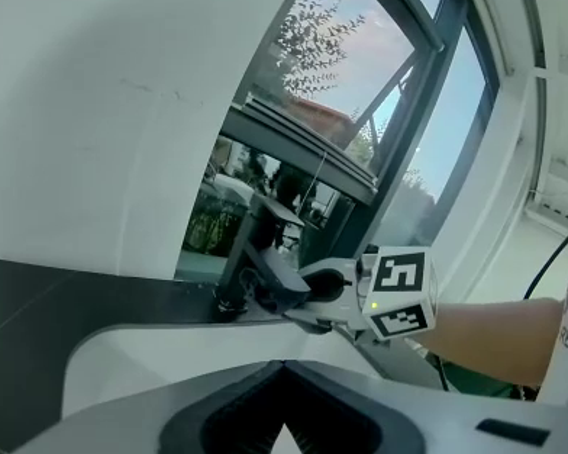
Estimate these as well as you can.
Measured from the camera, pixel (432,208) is 1499 millimetres away.
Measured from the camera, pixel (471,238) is 1322 millimetres away.
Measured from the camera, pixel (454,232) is 1392 millimetres away.
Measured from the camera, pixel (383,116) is 891 millimetres away.
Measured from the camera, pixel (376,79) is 798 millimetres away.
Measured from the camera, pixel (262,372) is 86 millimetres away.
